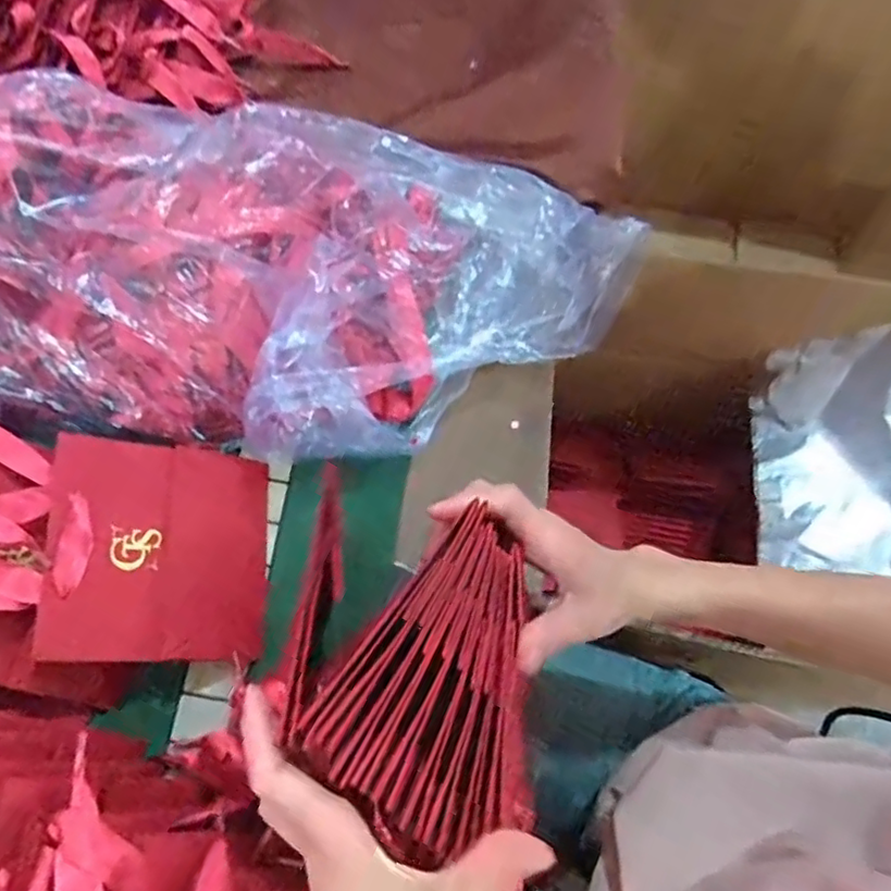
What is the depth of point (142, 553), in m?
0.41
